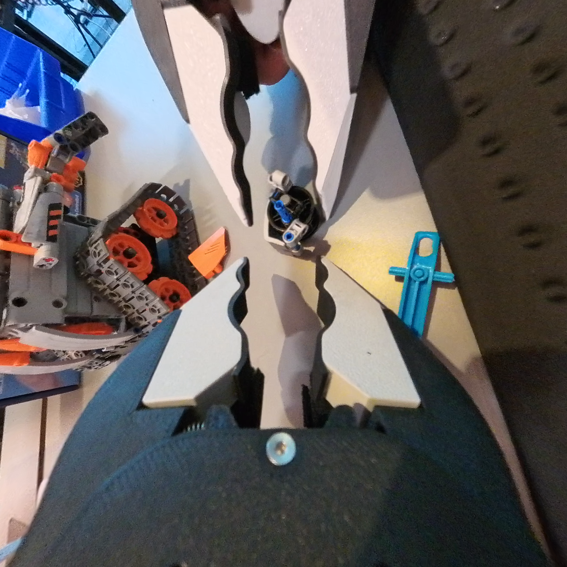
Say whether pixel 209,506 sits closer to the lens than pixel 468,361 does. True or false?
true
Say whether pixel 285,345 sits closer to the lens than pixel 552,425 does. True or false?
false
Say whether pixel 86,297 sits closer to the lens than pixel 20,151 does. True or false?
true
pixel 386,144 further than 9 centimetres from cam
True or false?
true
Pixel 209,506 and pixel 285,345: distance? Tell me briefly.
From pixel 209,506 to pixel 285,345 it is 12.3 centimetres.
